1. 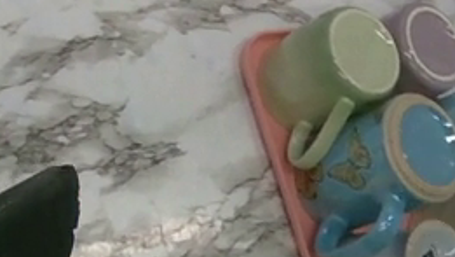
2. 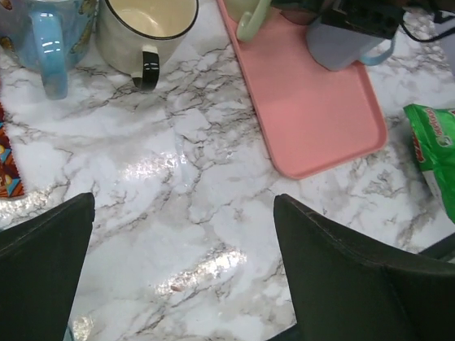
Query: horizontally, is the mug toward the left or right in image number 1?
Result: right
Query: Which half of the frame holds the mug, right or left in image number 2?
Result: left
